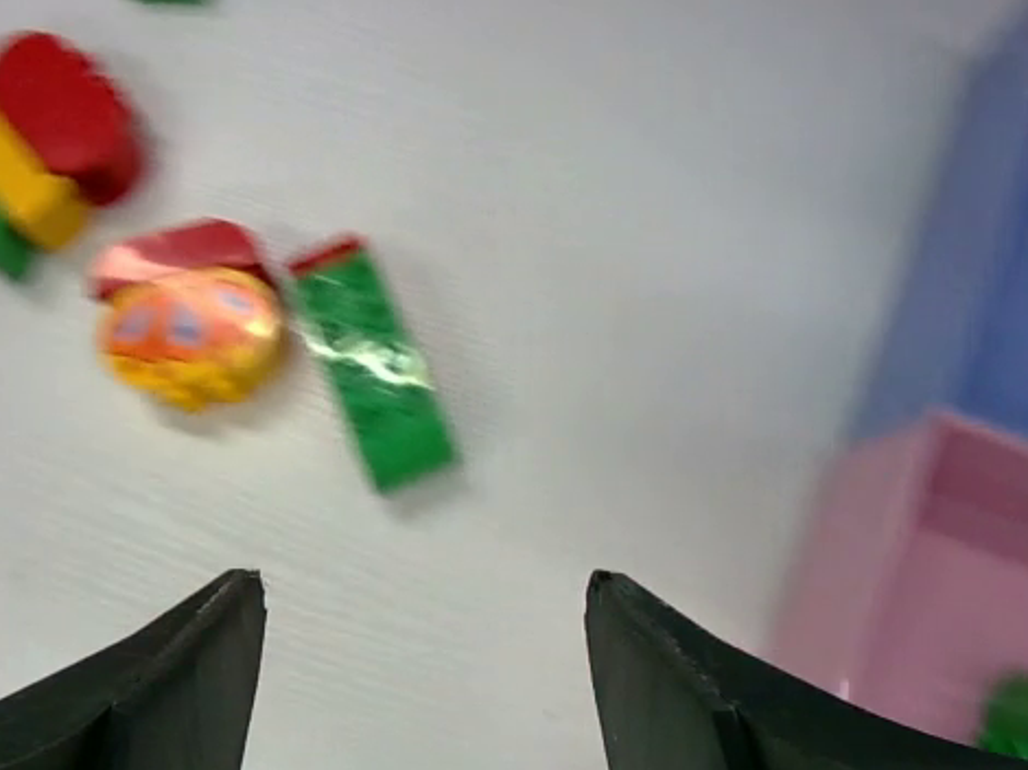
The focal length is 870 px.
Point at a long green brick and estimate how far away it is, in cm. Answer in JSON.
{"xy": [379, 375], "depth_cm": 28.7}
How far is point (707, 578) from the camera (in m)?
0.311
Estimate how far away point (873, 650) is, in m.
0.302
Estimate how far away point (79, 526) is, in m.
0.323
